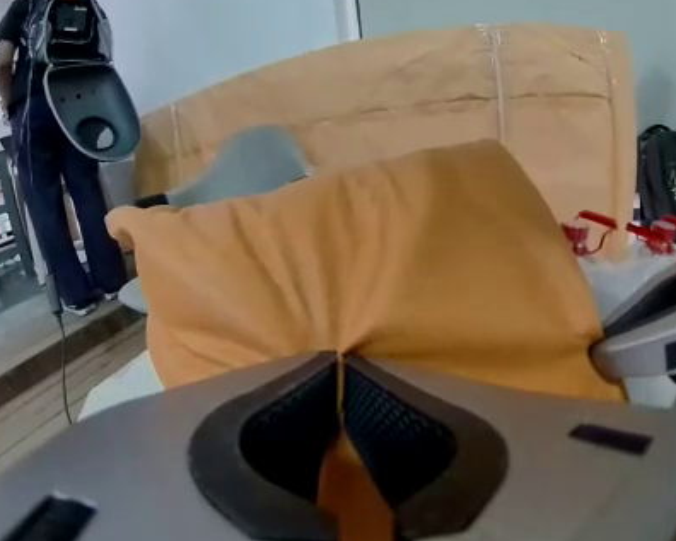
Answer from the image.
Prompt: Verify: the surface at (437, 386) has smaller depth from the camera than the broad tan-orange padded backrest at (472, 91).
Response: yes

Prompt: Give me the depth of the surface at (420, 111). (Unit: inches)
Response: around 23.1 in

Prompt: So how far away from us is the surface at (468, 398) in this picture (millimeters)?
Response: around 76 mm

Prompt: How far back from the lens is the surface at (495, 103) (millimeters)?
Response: around 508 mm

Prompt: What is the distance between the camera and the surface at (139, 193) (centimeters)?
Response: around 115.2 cm

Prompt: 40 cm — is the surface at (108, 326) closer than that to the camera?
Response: no

